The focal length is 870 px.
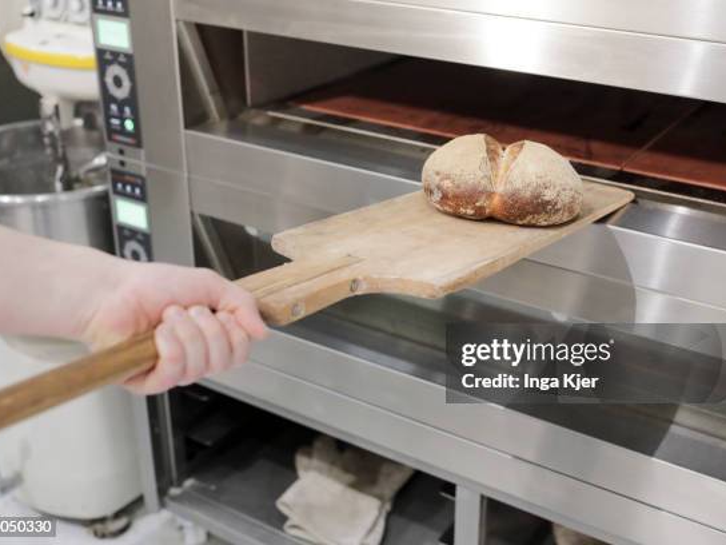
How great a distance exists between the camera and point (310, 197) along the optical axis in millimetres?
1028

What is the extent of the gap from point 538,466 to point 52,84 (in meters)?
0.97

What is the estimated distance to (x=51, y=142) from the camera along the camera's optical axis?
1378 millimetres

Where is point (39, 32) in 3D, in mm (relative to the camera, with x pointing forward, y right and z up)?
(1428, -526, 390)

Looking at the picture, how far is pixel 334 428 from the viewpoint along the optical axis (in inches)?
45.1

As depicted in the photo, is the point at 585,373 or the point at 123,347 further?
the point at 585,373

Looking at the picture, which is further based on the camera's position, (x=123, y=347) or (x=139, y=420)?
(x=139, y=420)

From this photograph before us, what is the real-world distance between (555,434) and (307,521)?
0.49m

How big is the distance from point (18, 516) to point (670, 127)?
1231mm

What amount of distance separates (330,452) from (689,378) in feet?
2.20

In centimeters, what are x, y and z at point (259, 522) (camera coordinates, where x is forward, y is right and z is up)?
(134, -16, -38)

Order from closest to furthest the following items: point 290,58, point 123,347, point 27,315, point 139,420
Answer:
point 123,347
point 27,315
point 290,58
point 139,420

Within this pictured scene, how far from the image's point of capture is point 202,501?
1.41 meters

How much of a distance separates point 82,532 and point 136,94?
30.2 inches

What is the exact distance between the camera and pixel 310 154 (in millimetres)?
1021

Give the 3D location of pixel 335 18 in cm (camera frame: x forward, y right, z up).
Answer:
(93, -3, 27)

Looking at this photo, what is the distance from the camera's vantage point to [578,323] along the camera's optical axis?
0.91 m

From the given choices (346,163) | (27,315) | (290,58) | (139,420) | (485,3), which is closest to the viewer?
(27,315)

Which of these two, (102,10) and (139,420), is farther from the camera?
(139,420)

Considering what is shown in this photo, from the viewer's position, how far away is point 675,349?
875 mm

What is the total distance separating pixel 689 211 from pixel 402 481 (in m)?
0.69

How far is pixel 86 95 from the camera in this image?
55.9 inches

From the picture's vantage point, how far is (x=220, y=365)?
2.05 ft
